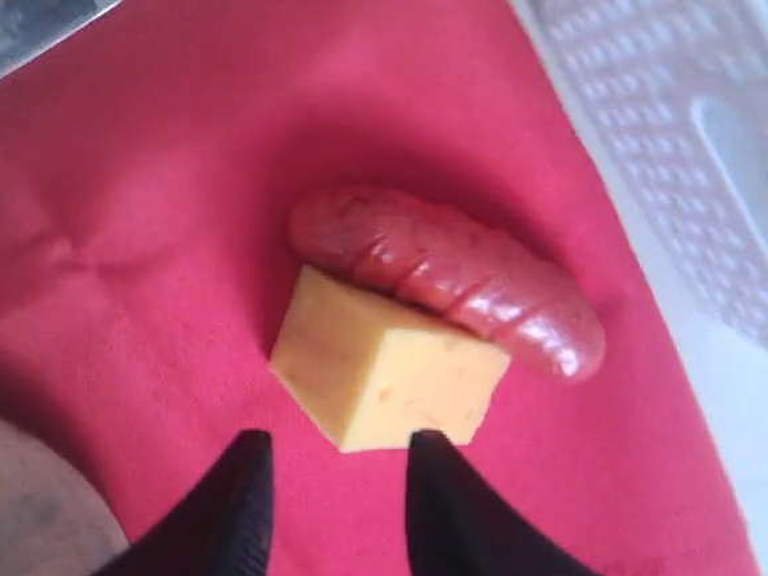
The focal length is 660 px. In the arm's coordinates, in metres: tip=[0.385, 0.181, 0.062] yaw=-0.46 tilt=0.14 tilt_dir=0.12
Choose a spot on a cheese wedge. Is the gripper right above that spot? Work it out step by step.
Cheese wedge: pixel (376, 368)
Where the gripper would land: (318, 372)
Gap right in the image ≈ 0.013 m
Gap up in the image ≈ 0.005 m
Image right, in the arm's axes = (cos(yaw), sin(yaw)) = (cos(-0.46), sin(-0.46)) = (0.896, -0.444)
Image up, in the arm's axes = (-sin(yaw), cos(yaw)) = (0.444, 0.896)
Move = gap right · image right + gap up · image up = 0.013 · (0.896, -0.444) + 0.005 · (0.444, 0.896) = (0.014, -0.001) m
Target = tip + move = (0.385, 0.181) + (0.014, -0.001) = (0.399, 0.180) m
Length of the move = √(0.014² + (-0.001)²) = 0.014 m
Lined up (within 0.02 m)? 0.014 < 0.02, so yes
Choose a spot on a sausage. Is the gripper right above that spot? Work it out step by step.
Sausage: pixel (400, 246)
Where the gripper would land: (318, 372)
Gap right in the image ≈ 0.021 m
Gap up in the image ≈ 0.032 m
Image right, in the arm's axes = (cos(yaw), sin(yaw)) = (cos(-0.46), sin(-0.46)) = (0.896, -0.444)
Image up, in the arm's axes = (-sin(yaw), cos(yaw)) = (0.444, 0.896)
Move = gap right · image right + gap up · image up = 0.021 · (0.896, -0.444) + 0.032 · (0.444, 0.896) = (0.033, 0.019) m
Target = tip + move = (0.385, 0.181) + (0.033, 0.019) = (0.418, 0.200) m
Length of the move = √(0.033² + 0.019²) = 0.038 m
Lined up (within 0.02 m)? 0.038 ≥ 0.02, so no
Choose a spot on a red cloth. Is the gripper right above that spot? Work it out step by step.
Red cloth: pixel (103, 261)
Where the gripper would land: (318, 372)
Gap right in the image ≈ -0.056 m
Gap up in the image ≈ 0.023 m
Image right, in the arm's axes = (cos(yaw), sin(yaw)) = (cos(-0.46), sin(-0.46)) = (0.896, -0.444)
Image up, in the arm's axes = (-sin(yaw), cos(yaw)) = (0.444, 0.896)
Move = gap right · image right + gap up · image up = -0.056 · (0.896, -0.444) + 0.023 · (0.444, 0.896) = (-0.040, 0.045) m
Target = tip + move = (0.385, 0.181) + (-0.040, 0.045) = (0.345, 0.226) m
Length of the move = √((-0.040)² + 0.045²) = 0.060 m
Lined up (within 0.02 m)? 0.060 ≥ 0.02, so no
